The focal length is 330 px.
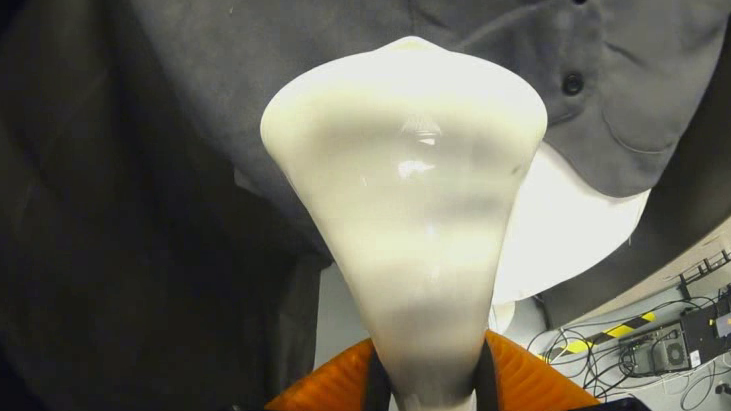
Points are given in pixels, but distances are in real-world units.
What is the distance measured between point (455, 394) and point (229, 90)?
21.0 cm

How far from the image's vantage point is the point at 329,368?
0.12 metres

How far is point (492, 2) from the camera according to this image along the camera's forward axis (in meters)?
0.14

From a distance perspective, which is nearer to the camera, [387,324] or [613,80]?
[387,324]

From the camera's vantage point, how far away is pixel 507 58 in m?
0.16

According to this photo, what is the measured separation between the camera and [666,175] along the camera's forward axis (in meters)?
0.28

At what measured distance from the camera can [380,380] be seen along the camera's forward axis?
0.350 ft

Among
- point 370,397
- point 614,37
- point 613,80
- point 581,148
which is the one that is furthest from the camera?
point 581,148

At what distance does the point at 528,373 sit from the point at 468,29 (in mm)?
193

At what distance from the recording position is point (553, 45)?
0.15 metres

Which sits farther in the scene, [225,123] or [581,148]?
[581,148]

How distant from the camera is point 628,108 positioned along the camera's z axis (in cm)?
18.6

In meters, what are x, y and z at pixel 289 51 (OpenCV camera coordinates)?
(-0.046, -0.095, 0.159)

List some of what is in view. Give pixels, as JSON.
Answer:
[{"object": "white garment steamer", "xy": [408, 224]}, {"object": "yellow-black striped strip", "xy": [619, 329]}]

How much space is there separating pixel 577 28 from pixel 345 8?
0.453 ft

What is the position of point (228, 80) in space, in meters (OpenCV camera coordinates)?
(-0.084, -0.082, 0.167)

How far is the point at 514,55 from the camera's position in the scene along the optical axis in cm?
16.2

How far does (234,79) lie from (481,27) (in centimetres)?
14.4
